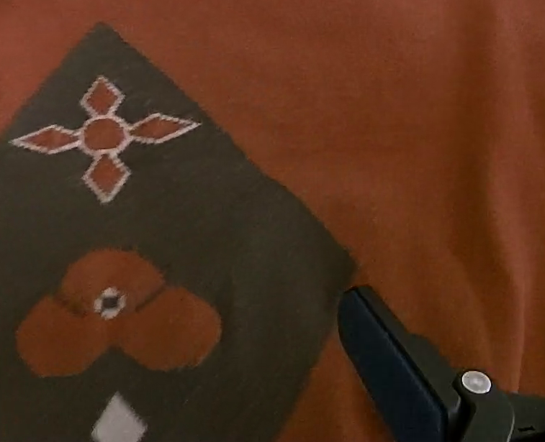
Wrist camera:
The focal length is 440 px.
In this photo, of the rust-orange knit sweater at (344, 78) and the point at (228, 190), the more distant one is the rust-orange knit sweater at (344, 78).
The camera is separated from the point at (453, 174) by 181mm.
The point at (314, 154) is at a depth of 179mm.
